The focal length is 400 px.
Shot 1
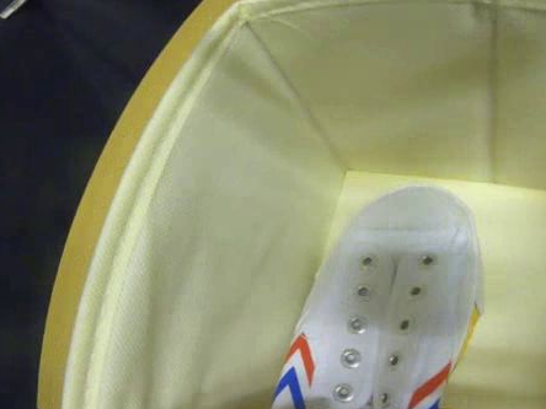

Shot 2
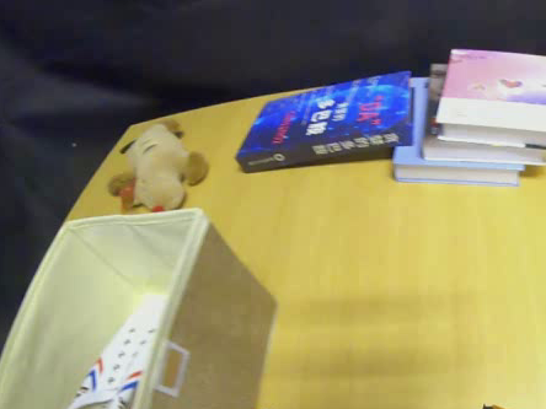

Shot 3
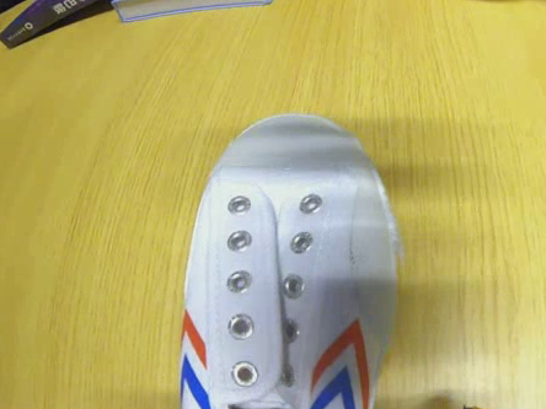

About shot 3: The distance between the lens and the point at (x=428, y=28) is twenty-six centimetres.
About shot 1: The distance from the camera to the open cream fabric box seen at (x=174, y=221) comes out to fourteen centimetres.
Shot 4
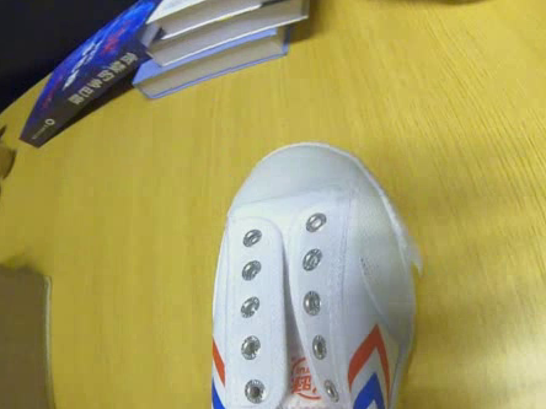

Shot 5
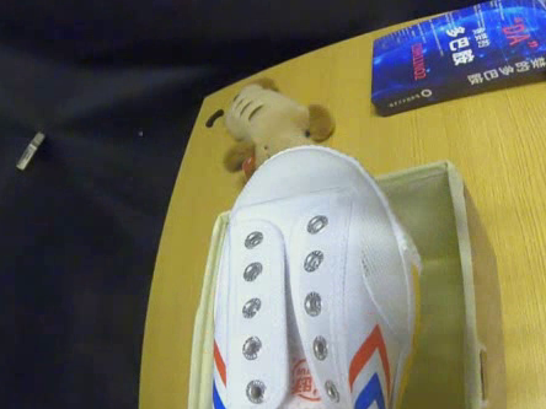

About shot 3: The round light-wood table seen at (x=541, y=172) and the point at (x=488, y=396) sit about fourteen centimetres from each other.
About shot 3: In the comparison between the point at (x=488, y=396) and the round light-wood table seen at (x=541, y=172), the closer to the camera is the point at (x=488, y=396).
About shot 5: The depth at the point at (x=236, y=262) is sixteen centimetres.
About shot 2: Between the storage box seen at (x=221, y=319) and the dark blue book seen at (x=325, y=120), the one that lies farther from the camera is the dark blue book.
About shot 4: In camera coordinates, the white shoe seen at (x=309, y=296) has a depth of fourteen centimetres.
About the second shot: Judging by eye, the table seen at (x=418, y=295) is thirty-eight centimetres from the camera.
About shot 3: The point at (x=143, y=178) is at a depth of twenty-four centimetres.
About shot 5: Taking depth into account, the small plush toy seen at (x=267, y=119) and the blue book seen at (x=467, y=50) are twenty-nine centimetres apart.
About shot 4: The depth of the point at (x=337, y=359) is twelve centimetres.
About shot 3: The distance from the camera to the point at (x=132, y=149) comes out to twenty-six centimetres.
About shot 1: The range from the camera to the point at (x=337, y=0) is thirteen centimetres.
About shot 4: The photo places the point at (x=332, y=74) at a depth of thirty-three centimetres.
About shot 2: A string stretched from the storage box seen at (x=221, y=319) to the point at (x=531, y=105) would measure forty-five centimetres.
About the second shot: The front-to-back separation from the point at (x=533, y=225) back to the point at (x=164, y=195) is twenty-three centimetres.
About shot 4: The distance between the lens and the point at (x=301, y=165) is seventeen centimetres.
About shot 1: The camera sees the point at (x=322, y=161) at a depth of twenty-three centimetres.
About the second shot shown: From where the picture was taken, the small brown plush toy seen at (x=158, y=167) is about sixty-five centimetres away.
